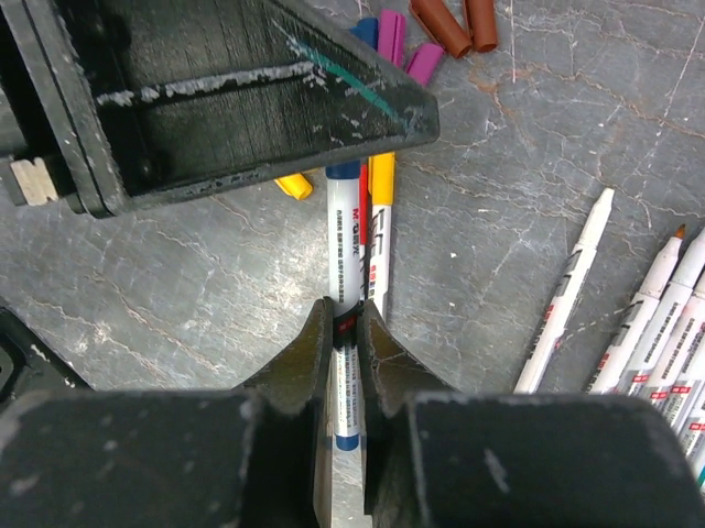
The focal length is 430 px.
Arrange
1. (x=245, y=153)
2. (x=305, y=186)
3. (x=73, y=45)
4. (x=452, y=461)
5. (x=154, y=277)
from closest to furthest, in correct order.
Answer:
(x=452, y=461) < (x=73, y=45) < (x=245, y=153) < (x=305, y=186) < (x=154, y=277)

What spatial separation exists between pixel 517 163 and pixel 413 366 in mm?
161

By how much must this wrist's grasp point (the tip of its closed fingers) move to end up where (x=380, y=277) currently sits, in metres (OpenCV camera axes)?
(0.017, -0.010, 0.075)

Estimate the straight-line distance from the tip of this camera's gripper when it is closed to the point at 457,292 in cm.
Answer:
9.5

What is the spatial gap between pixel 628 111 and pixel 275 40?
7.14 inches

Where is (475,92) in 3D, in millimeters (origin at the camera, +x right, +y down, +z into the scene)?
(63, -88, 218)

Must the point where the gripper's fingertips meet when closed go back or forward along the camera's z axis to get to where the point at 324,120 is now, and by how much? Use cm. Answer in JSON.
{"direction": "back", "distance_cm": 4.2}

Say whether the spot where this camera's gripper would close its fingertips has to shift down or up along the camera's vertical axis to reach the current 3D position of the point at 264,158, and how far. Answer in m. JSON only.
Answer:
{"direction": "up", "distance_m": 0.043}

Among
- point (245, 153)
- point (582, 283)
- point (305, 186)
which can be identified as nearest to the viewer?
point (245, 153)

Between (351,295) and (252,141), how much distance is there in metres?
0.058

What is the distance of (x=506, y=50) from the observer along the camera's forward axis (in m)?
0.213

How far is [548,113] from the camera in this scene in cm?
21.0

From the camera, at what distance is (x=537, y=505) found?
30 millimetres

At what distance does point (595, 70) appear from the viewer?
0.670 feet

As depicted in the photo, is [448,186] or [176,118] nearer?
[176,118]

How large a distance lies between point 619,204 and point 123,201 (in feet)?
0.691

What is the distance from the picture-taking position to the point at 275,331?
0.824ft

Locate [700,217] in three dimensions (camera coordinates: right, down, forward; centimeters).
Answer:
(16.1, -2.2, 19.7)

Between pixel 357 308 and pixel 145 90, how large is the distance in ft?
0.272

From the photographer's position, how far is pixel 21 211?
29.4 centimetres

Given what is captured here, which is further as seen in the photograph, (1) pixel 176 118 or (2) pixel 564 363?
(2) pixel 564 363

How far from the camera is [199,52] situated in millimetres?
97

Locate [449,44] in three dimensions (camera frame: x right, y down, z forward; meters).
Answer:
(0.048, -0.109, 0.211)

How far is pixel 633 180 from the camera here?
0.203 m

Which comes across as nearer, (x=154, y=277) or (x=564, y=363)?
(x=564, y=363)

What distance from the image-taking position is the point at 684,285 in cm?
19.2
